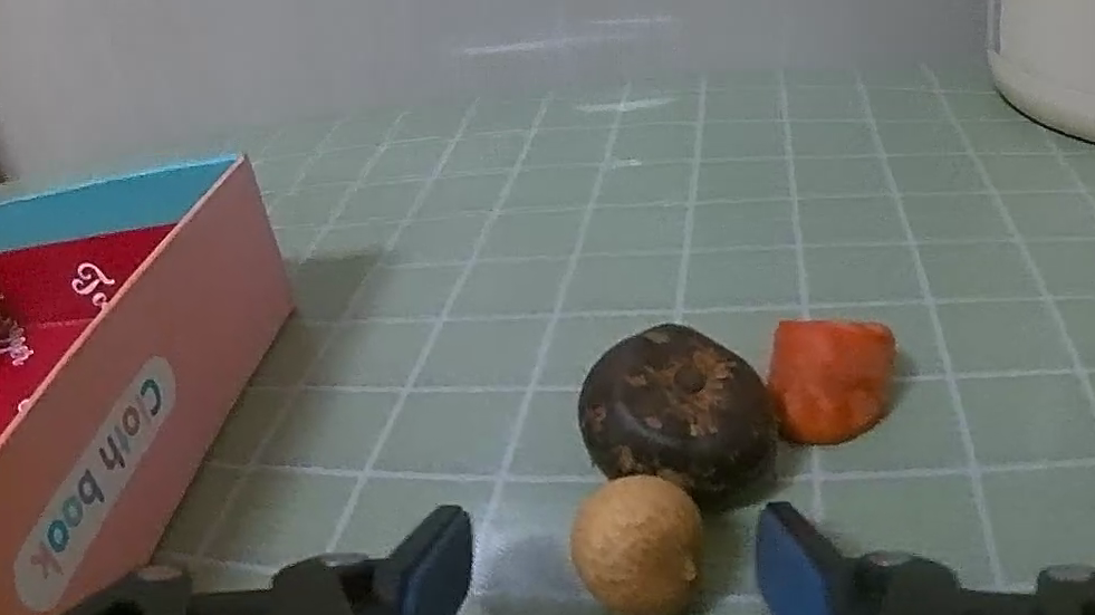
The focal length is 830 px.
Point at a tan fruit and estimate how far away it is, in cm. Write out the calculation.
Position in the image: (637, 548)
Endpoints: (570, 550), (704, 550)
Size in pixels = 704 - 570 = 134 px
Real size ≈ 2.5 cm
Depth = focal length * real size / size in pixels = 830 * 2.5 / 134 = 15.5 cm
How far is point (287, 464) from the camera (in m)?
0.209
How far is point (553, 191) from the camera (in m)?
0.319
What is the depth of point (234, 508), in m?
0.196
